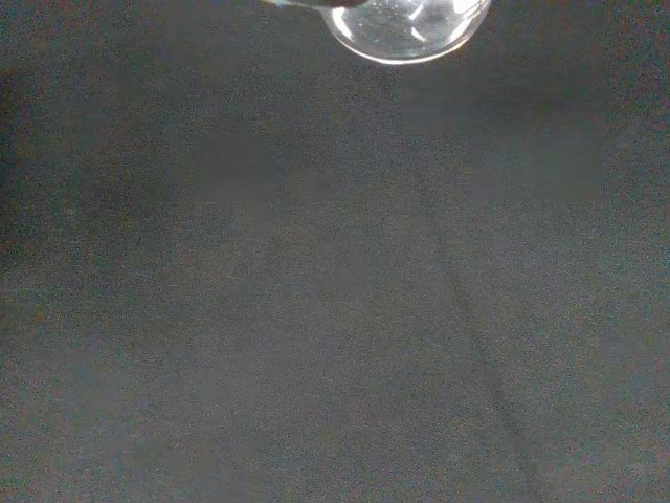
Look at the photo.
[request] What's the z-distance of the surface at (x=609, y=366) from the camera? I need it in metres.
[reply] about 0.304 metres
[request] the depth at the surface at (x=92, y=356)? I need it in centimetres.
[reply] about 31.7 centimetres
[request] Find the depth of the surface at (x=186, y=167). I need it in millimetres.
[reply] about 375 millimetres
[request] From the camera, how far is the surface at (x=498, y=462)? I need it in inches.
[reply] about 11.2 inches
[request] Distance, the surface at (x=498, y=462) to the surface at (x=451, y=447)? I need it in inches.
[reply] about 0.8 inches
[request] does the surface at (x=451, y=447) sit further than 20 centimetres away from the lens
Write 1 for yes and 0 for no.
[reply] 1
